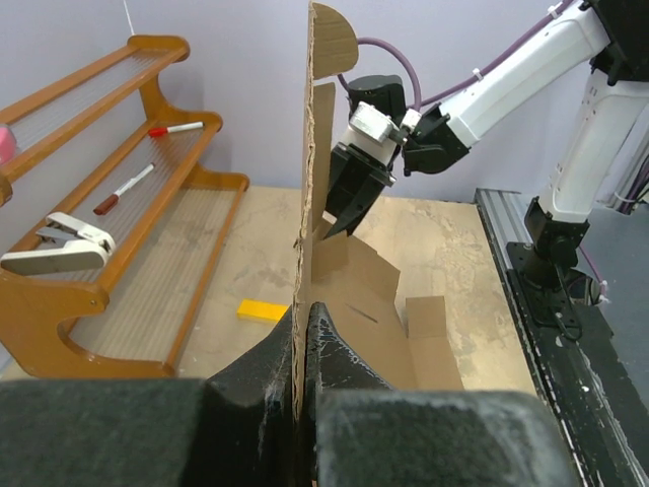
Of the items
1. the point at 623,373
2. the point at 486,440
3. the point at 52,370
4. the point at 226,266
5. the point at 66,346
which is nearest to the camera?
the point at 486,440

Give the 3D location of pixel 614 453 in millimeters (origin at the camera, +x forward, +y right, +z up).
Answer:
(454, 330, -239)

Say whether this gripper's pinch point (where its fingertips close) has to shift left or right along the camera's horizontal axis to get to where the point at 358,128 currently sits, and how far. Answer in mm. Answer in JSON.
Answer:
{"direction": "right", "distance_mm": 38}

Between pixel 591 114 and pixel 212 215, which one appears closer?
pixel 591 114

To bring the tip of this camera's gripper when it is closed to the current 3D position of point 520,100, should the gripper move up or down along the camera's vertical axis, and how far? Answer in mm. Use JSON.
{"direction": "up", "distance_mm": 189}

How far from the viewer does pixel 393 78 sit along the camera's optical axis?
481 mm

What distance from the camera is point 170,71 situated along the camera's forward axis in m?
0.803

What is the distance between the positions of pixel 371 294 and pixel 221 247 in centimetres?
31.6

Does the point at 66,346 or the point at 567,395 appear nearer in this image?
the point at 66,346

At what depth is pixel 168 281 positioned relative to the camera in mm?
651

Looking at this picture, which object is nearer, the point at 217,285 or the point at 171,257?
the point at 217,285

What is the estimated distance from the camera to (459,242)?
76.0 centimetres

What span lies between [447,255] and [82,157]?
63.2 cm

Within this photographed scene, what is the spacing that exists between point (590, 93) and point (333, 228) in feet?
1.173

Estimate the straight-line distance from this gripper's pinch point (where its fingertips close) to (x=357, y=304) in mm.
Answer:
364

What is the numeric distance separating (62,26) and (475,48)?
68.7cm

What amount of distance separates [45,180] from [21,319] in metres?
0.207

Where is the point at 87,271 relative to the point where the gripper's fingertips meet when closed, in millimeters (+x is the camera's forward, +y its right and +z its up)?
(290, -263, -3)

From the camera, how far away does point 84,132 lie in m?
0.608

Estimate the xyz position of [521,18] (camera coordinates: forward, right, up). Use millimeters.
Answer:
(687, 338, 401)

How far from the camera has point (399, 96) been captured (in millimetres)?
478

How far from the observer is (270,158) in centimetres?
90.2

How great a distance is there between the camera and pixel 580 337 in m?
0.578

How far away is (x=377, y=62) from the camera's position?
0.752 meters

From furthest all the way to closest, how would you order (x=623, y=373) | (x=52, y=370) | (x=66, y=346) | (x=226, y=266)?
(x=226, y=266)
(x=623, y=373)
(x=52, y=370)
(x=66, y=346)

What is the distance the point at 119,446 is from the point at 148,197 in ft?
1.998

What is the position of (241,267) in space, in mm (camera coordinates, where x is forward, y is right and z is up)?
(684, -152, -35)
